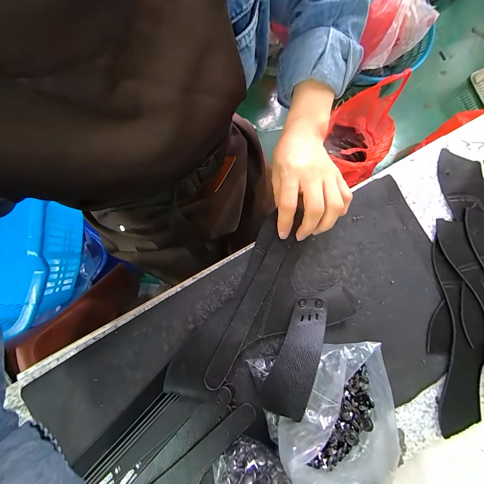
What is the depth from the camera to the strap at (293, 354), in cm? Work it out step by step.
Opposite edges: (317, 297), (277, 415)
Real size across the view ≈ 12.6 cm
Apparent size = √((317 - 277)² + (415 - 297)²) = 125 px
Focal length ≈ 230 px
Distance = focal length × real size / apparent size = 230 × 12.6 / 125 = 23.2 cm
